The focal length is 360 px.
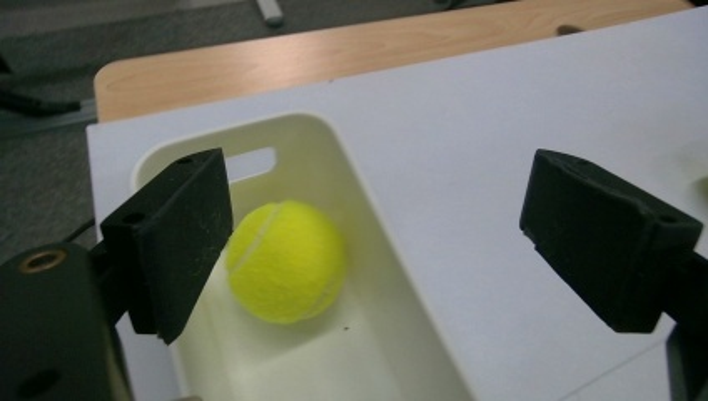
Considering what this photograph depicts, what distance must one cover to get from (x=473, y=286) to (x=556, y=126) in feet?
0.652

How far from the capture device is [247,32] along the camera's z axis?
4.844 ft

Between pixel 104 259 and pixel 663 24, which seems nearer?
pixel 104 259

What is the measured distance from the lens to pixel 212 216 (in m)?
0.090

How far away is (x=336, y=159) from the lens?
0.613 ft

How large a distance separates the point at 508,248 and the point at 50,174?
1.244 meters

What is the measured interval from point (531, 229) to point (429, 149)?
22.8 cm

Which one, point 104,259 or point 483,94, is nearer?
point 104,259

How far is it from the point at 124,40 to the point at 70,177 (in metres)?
0.633

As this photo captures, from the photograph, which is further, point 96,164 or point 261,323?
point 96,164

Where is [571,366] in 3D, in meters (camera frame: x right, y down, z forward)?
(0.141, 0.107, 0.233)

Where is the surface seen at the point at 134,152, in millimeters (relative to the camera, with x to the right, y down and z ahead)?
(-173, -38, 284)

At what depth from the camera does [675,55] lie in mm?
444

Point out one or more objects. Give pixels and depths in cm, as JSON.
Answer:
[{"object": "yellow tennis ball", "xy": [286, 259], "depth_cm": 18.1}]

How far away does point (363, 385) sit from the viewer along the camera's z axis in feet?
0.696

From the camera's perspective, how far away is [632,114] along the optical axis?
1.224ft

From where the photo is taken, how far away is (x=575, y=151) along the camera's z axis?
13.18 inches

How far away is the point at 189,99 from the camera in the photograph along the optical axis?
343 millimetres
